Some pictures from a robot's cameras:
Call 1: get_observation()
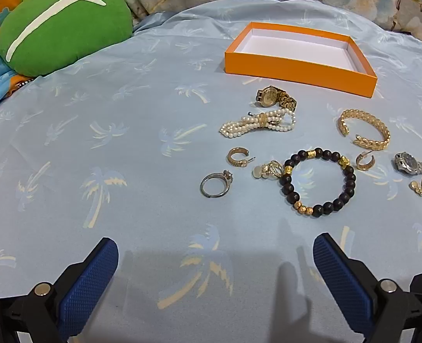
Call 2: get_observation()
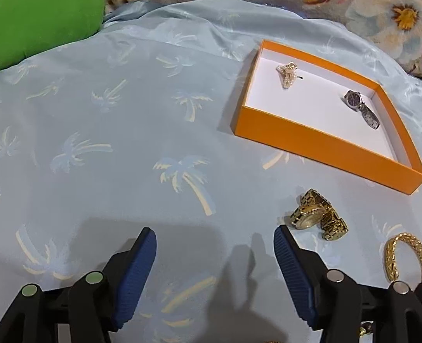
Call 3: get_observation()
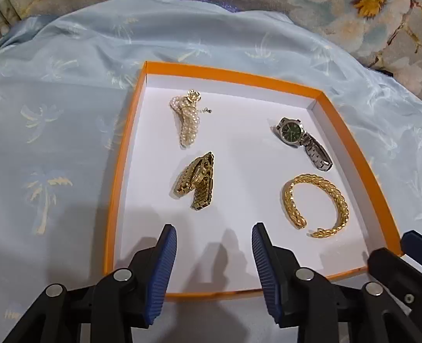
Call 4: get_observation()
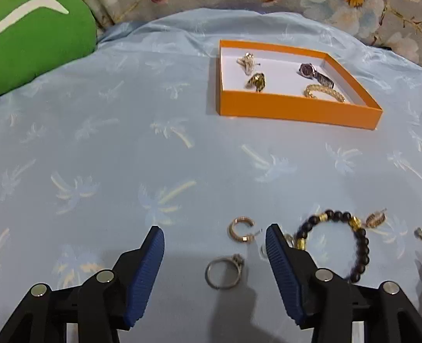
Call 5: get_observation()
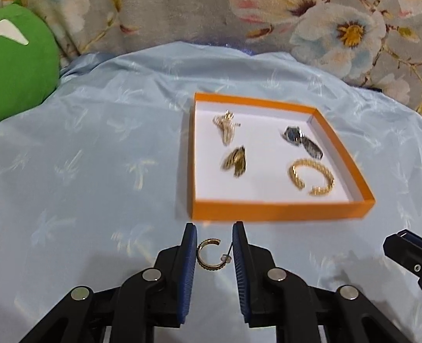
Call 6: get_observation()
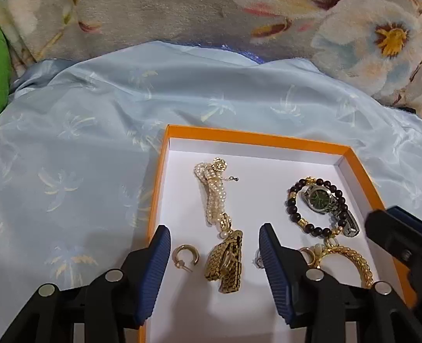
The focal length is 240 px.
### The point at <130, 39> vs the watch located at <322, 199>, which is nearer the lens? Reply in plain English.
In the depth comparison of the point at <130, 39> and the watch located at <322, 199>, the closer one is the watch located at <322, 199>.

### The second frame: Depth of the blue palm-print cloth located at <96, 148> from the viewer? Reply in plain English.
The camera depth at the blue palm-print cloth located at <96, 148> is 6.8 inches.

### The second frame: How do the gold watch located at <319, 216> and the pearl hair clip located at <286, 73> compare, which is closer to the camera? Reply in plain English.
Of the gold watch located at <319, 216> and the pearl hair clip located at <286, 73>, nearest the camera position is the gold watch.

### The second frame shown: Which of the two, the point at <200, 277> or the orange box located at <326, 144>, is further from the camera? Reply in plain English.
Of the point at <200, 277> and the orange box located at <326, 144>, the more remote from the camera is the orange box located at <326, 144>.

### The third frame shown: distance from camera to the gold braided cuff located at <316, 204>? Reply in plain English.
In camera coordinates, the gold braided cuff located at <316, 204> has a depth of 7.3 inches.

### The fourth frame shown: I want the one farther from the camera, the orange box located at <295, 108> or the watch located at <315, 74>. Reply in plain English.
Of the pair the orange box located at <295, 108> and the watch located at <315, 74>, the one farther out is the watch.

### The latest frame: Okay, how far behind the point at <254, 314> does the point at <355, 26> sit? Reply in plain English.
Depth-wise, the point at <355, 26> exceeds the point at <254, 314> by 4.4 inches.

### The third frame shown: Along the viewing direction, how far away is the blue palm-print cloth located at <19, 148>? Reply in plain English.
The image puts the blue palm-print cloth located at <19, 148> at a depth of 6.0 inches.

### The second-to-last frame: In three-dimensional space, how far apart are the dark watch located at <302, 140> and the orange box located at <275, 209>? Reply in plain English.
In the real scene, the dark watch located at <302, 140> and the orange box located at <275, 209> are separated by 6.3 inches, point to point.

